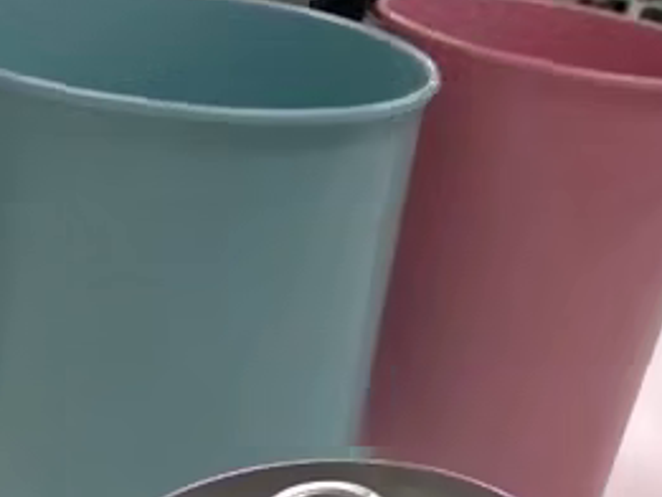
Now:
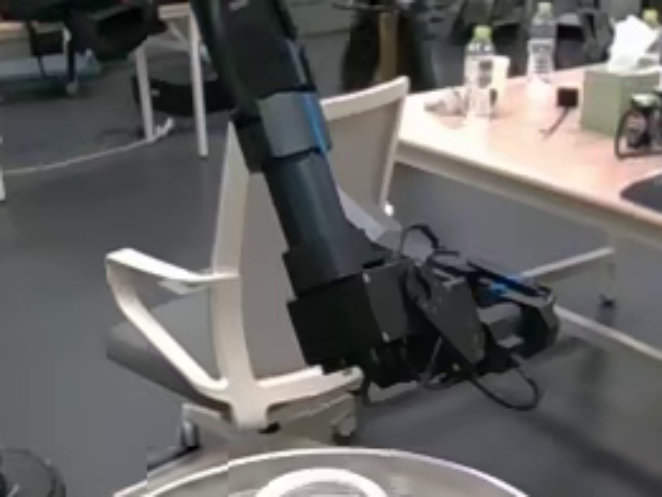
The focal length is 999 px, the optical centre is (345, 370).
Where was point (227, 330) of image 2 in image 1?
hidden
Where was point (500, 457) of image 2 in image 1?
hidden
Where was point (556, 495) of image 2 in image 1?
hidden
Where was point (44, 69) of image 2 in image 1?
out of view
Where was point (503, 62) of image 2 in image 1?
out of view
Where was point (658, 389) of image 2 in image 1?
hidden
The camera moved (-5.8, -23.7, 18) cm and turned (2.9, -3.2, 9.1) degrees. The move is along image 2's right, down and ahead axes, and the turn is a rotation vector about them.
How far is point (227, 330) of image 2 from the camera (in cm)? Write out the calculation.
Same point in image 1: hidden, so can't triangulate
Depth ≈ 178.0 cm
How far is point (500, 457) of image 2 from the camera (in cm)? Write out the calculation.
Same point in image 1: hidden, so can't triangulate
Depth ≈ 247.8 cm
